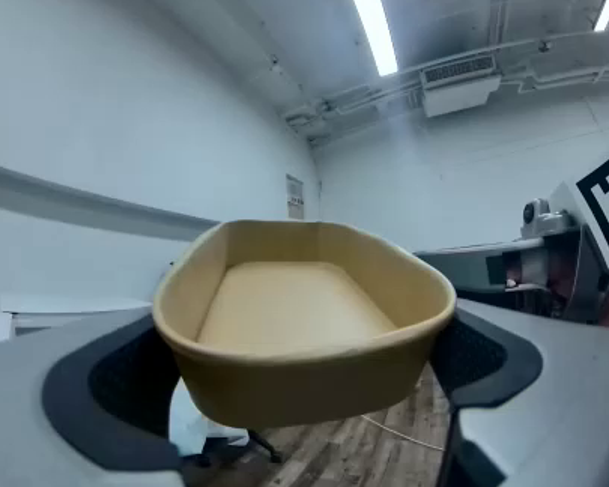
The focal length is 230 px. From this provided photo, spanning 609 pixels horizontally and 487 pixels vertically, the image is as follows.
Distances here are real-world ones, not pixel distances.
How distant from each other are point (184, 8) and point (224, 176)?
1.545 meters

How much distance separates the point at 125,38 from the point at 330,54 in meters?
2.004

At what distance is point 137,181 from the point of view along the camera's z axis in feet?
3.816

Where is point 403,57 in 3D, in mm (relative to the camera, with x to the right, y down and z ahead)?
(1204, -2157, 1986)

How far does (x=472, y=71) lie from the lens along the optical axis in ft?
5.853

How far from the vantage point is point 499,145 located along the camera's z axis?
90.77 inches

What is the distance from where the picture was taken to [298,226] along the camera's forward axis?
0.212 m

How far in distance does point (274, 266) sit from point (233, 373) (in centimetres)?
13.7

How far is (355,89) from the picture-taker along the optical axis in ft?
8.061

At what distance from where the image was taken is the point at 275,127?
2.633 meters

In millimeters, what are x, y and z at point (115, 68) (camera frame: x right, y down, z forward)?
(-1236, -1038, 915)

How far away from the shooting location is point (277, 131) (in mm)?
2663

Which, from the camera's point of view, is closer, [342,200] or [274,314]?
[274,314]

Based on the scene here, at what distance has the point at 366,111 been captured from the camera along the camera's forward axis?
300.3 cm

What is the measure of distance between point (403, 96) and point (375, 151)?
924mm

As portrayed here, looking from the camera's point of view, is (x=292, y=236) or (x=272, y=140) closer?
(x=292, y=236)

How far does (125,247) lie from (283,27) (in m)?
2.348

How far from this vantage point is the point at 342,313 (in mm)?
149

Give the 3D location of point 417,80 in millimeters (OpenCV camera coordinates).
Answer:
(1464, -2023, 2220)

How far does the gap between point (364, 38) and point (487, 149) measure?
2.212 metres

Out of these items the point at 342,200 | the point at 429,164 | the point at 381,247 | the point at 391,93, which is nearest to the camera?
the point at 381,247

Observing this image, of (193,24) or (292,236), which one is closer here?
(292,236)

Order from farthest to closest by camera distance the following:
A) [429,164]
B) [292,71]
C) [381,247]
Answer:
1. [429,164]
2. [292,71]
3. [381,247]
